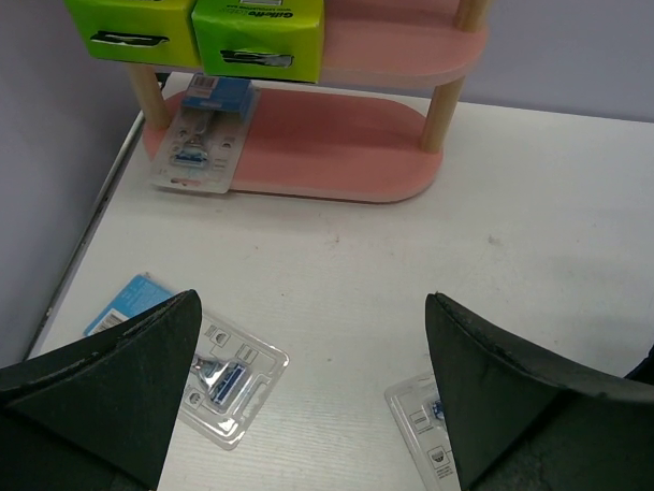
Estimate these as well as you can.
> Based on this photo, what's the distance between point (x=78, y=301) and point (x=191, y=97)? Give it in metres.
around 0.292 metres
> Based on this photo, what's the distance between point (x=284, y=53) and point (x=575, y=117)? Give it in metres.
around 0.516 metres
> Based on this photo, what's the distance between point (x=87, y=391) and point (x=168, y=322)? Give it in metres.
around 0.041 metres
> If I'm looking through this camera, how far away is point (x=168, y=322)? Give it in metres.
around 0.122 metres
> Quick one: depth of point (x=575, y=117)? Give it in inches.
around 25.3 inches
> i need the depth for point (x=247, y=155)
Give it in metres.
around 0.536 metres
